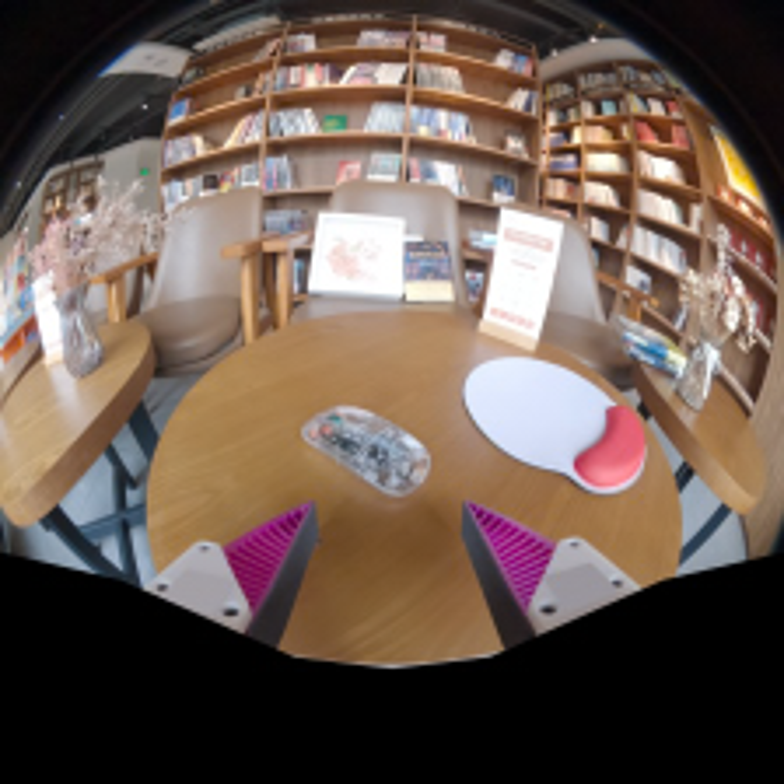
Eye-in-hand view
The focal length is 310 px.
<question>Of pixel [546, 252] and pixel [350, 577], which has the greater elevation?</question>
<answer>Pixel [546, 252].</answer>
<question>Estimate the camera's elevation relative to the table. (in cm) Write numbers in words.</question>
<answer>Twenty centimetres.</answer>
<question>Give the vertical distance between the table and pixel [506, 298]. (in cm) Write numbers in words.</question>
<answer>Seven centimetres.</answer>
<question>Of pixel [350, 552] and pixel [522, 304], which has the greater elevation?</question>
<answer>Pixel [522, 304].</answer>
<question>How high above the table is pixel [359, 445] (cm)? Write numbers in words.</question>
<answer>Two centimetres.</answer>
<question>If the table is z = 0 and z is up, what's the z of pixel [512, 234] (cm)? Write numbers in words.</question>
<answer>Eighteen centimetres.</answer>
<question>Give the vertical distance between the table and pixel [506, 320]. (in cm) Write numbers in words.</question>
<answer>Four centimetres.</answer>
